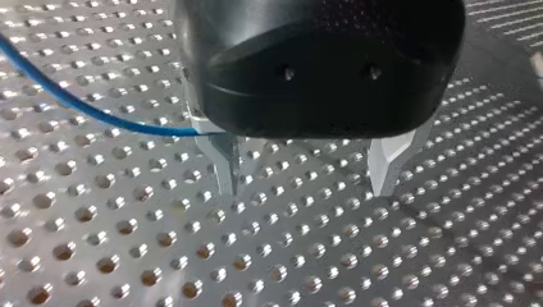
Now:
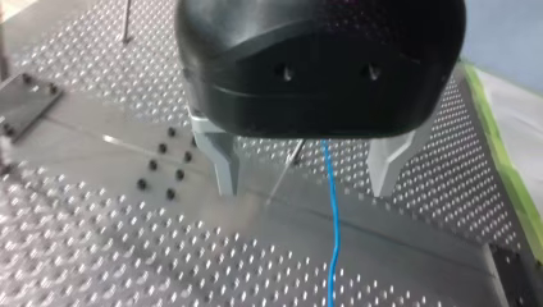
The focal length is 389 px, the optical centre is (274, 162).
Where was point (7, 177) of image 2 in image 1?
out of view
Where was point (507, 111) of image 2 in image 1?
out of view
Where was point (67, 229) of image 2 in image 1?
out of view
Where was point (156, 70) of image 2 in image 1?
out of view
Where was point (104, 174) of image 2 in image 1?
out of view
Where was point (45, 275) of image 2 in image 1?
out of view
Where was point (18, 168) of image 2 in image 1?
out of view
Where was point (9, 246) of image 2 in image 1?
out of view
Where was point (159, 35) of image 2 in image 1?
out of view
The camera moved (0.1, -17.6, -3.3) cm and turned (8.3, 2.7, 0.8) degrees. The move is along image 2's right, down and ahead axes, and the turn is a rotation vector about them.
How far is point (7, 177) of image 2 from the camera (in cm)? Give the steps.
Match in image 1: out of view, so can't triangulate
Depth ≈ 36.0 cm
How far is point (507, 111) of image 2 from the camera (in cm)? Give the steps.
Match in image 1: out of view, so can't triangulate
Depth ≈ 90.6 cm
